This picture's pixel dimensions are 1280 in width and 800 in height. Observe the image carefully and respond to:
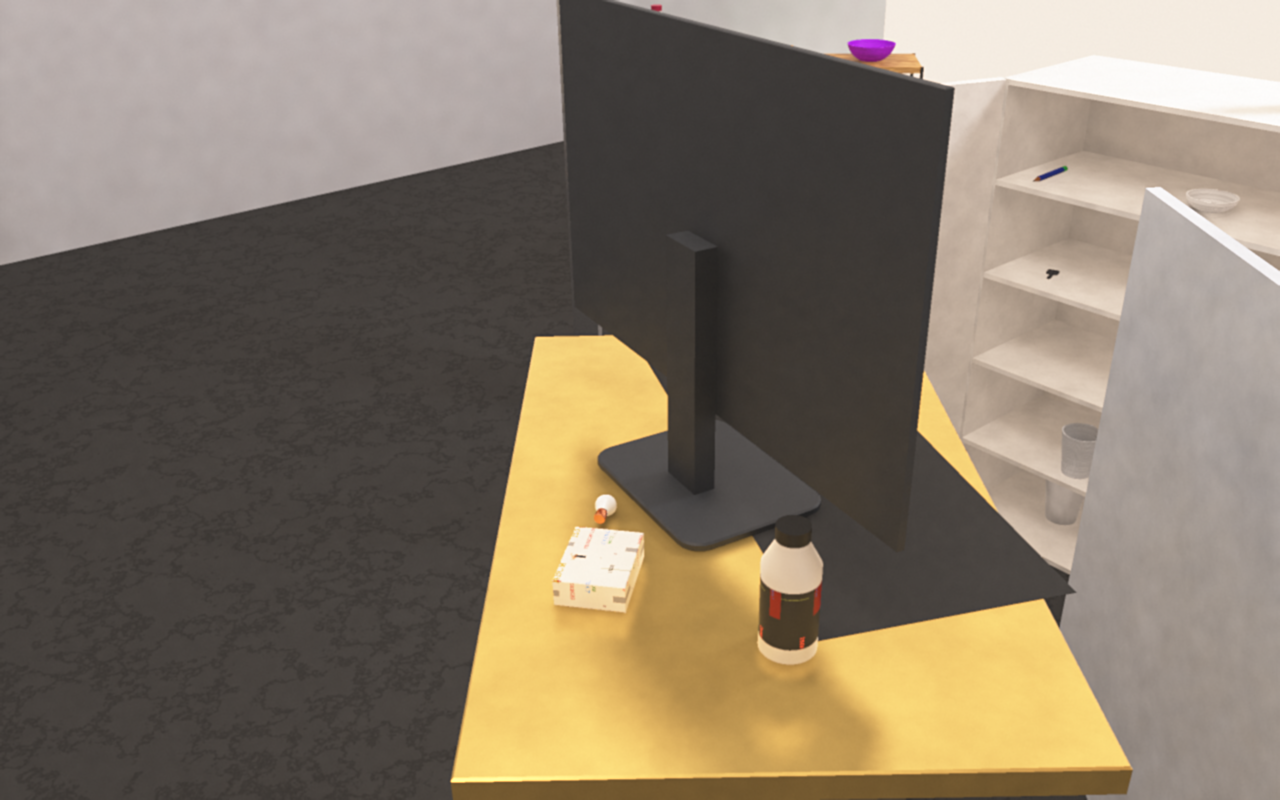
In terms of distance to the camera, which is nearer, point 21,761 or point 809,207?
point 809,207

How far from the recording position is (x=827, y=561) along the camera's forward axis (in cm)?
107.9

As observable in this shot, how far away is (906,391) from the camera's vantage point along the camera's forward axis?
861 millimetres

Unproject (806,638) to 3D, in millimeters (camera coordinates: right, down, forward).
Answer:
(140, 201, 941)

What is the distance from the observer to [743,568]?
3.520 ft

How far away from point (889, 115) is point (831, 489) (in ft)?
1.11

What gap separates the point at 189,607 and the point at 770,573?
162.5 cm

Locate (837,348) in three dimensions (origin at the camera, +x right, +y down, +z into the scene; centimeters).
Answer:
(16.4, -4.3, 92.8)

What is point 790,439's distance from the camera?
102.7 centimetres

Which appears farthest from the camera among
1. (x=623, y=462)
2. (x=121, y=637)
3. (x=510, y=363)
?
(x=510, y=363)

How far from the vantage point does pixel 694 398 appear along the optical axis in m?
1.12

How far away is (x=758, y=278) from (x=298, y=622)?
4.786 feet

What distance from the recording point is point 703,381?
1114mm

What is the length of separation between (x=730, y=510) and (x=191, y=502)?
176.9cm

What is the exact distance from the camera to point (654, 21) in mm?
1062

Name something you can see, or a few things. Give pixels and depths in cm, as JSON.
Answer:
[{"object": "bottle", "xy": [790, 593], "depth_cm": 91.5}, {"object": "bulb", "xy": [604, 508], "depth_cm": 114.1}]

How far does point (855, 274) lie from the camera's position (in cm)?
88.2

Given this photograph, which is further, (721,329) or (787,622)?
(721,329)
